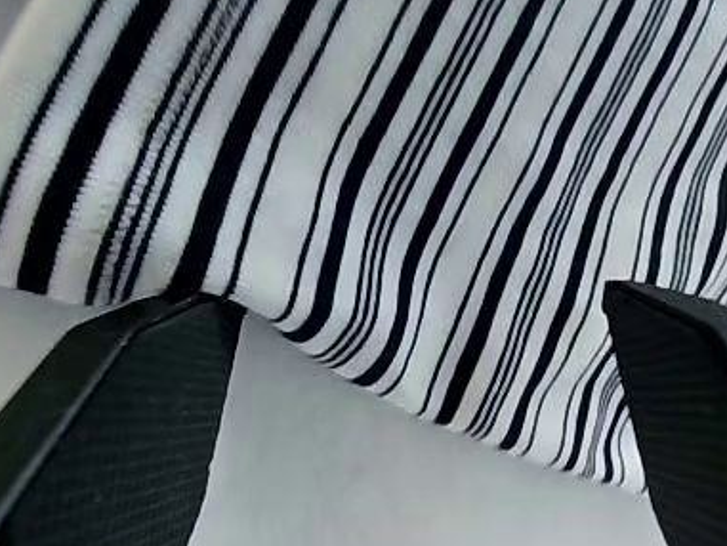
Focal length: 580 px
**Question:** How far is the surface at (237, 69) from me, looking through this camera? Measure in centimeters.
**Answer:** about 8.7 cm

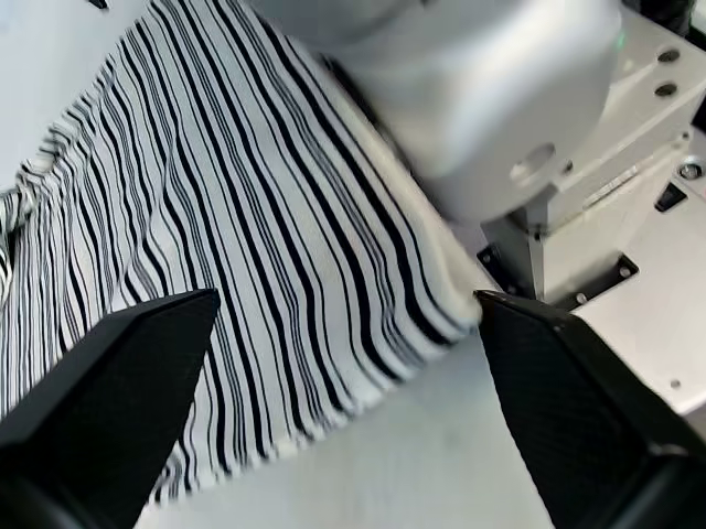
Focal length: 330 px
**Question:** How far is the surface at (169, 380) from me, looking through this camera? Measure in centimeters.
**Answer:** about 7.6 cm

